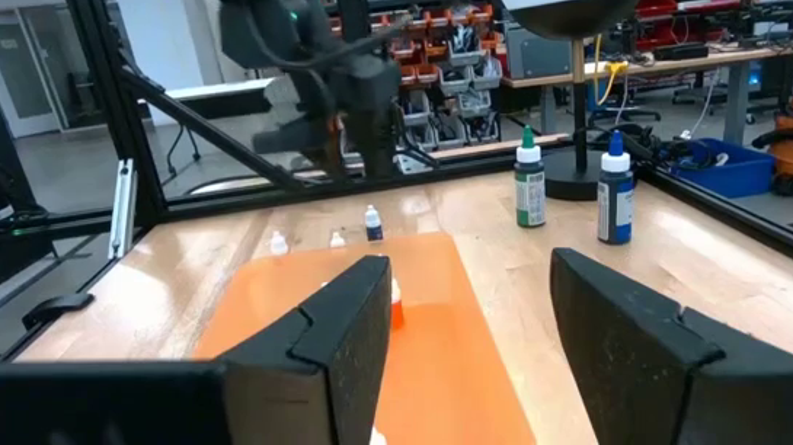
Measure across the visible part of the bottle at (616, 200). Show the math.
Real size ≈ 11.9 cm
Edge pixels: (616, 131), (616, 243)
Size in the image = 243 - 131 = 112 px
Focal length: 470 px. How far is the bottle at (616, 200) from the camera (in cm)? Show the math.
Depth = focal length * real size / size in the image = 470 * 11.9 / 112 = 49.9 cm
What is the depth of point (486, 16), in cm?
228.0
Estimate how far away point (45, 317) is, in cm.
49.8
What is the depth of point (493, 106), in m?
2.480
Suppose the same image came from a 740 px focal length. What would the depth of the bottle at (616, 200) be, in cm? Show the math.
Depth = focal length * real size / size in the image = 740 * 11.9 / 112 = 78.6 cm
